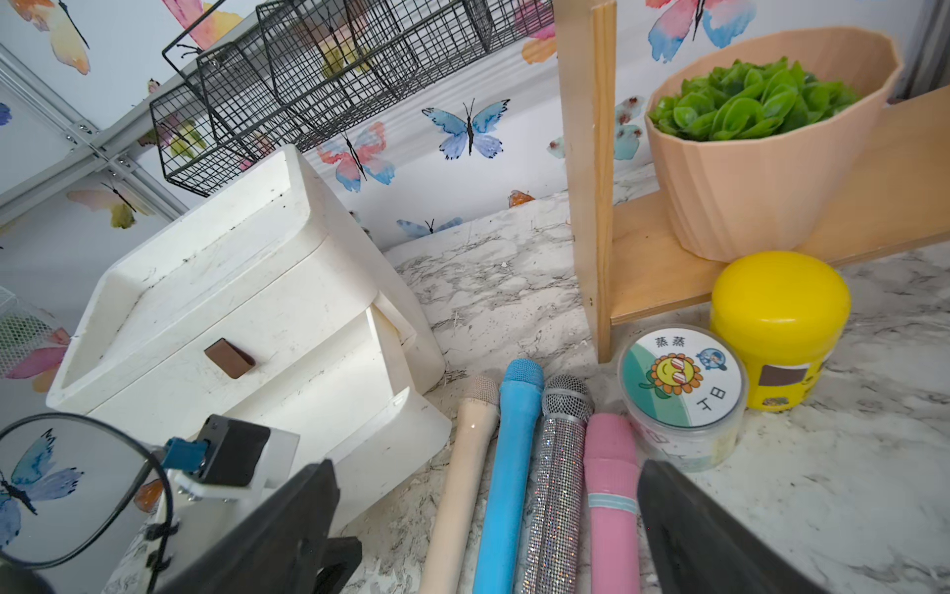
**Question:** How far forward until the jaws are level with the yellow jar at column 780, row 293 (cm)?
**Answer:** The yellow jar at column 780, row 293 is 13.8 cm ahead.

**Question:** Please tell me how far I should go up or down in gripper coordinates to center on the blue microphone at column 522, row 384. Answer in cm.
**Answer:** It's 14.4 cm down.

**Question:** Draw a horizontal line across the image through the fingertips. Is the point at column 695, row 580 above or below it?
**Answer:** The point at column 695, row 580 appears below the fingertips in the image.

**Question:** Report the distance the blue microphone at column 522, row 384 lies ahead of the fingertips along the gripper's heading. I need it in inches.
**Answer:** 8.2 in or so.

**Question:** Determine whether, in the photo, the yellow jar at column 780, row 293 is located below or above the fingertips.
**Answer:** In the photo, the yellow jar at column 780, row 293 is above the fingertips.

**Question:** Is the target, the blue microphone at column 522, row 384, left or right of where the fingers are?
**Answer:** Hmm, right.

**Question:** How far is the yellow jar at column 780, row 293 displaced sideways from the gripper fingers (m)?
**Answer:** 0.201 m to the right, roughly.

